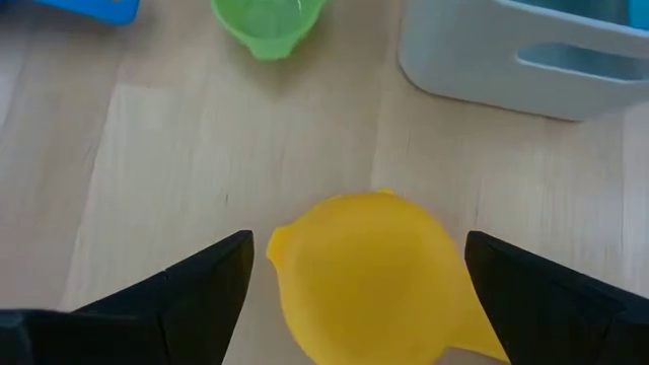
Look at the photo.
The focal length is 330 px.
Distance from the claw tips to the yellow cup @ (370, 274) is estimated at 2 centimeters.
